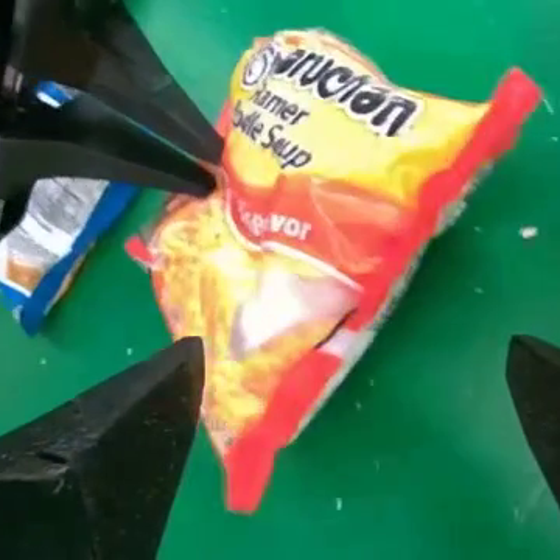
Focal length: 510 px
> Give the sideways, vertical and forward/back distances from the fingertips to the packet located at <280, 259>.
left 0.9 inches; up 0.4 inches; forward 1.5 inches
